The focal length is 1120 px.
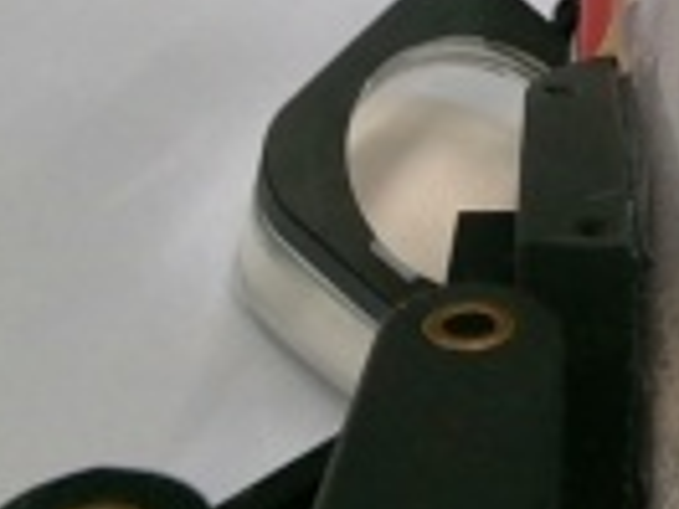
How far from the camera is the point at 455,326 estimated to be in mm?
77

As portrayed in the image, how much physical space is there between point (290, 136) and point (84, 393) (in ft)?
0.32

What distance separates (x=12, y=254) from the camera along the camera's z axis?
0.29m

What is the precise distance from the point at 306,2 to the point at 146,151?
0.06m

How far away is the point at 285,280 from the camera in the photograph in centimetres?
26.4

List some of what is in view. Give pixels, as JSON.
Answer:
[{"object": "small clear container", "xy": [434, 136]}]

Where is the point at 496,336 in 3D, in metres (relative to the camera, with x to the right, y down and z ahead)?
(0.011, 0.005, 0.074)

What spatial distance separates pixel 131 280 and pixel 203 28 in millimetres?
73

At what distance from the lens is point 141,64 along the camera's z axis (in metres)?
0.31

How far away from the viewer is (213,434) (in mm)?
287

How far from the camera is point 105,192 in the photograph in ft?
0.98

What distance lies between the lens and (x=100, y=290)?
29.3 centimetres

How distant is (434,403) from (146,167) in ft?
0.80

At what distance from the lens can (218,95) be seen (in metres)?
0.31

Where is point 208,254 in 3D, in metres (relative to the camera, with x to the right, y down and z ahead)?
(-0.032, -0.001, 0.299)
